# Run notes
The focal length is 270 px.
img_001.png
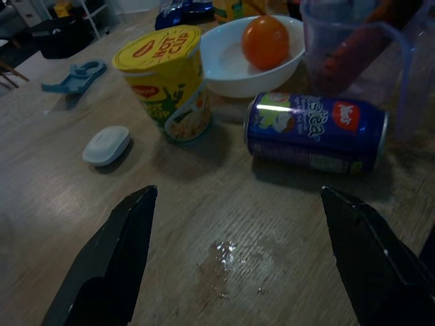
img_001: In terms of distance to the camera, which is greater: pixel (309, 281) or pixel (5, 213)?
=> pixel (5, 213)
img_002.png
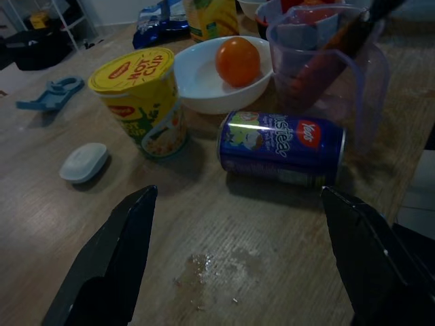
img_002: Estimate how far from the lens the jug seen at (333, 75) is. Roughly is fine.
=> about 27 centimeters
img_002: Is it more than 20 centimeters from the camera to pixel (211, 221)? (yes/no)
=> yes
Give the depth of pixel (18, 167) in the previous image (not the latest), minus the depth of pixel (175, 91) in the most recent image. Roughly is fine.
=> 8 centimeters
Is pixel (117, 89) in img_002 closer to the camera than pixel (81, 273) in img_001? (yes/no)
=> no
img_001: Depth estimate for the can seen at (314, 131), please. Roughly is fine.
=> about 23 centimeters
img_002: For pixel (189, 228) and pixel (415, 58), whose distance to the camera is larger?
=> pixel (415, 58)
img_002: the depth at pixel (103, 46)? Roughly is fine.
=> about 67 centimeters
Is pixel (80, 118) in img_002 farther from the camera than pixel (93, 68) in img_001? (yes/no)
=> no
